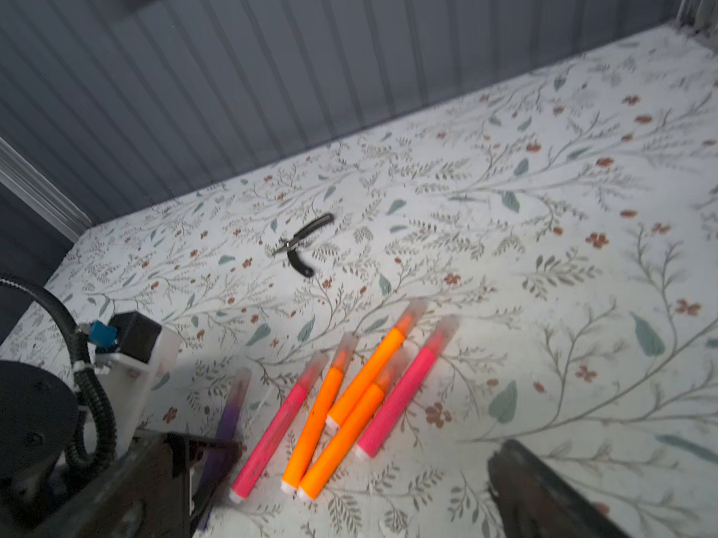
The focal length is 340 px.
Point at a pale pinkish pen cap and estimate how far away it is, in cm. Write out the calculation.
Location: (348, 341)
Opposite edges: (337, 368), (352, 334)
Size in the image = sqrt((352 - 337)^2 + (368 - 334)^2) = 37 px
Actual size ≈ 3.4 cm
Depth = focal length * actual size / size in the image = 340 * 3.4 / 37 = 31.2 cm
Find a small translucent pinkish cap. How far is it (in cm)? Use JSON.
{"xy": [415, 310], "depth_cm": 32.1}
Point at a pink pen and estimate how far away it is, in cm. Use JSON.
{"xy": [292, 404], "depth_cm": 30.6}
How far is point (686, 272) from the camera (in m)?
0.26
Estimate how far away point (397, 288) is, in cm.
35.5
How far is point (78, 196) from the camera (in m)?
0.78
